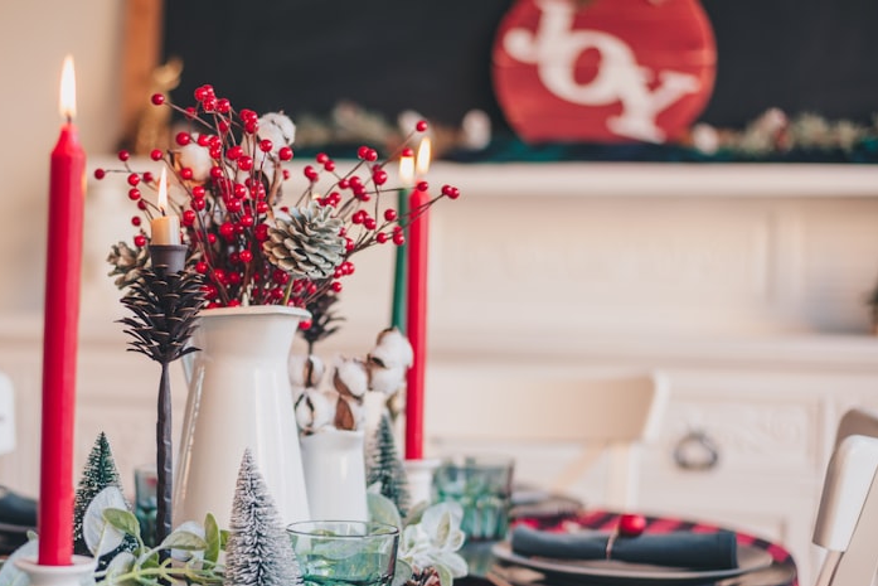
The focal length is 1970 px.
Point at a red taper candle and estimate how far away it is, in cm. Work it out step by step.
Position in the image: (61, 335)
Edge pixels: (53, 562), (72, 59)
Size in the image = √((72 − 53)² + (562 − 59)²) = 503 px
Physical size ≈ 28.7 cm
Depth = focal length × physical size ÷ size in the image = 1970 × 28.7 ÷ 503 = 112.4 cm
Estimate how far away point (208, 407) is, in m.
1.434
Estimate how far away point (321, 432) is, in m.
1.522
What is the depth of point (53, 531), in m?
1.143
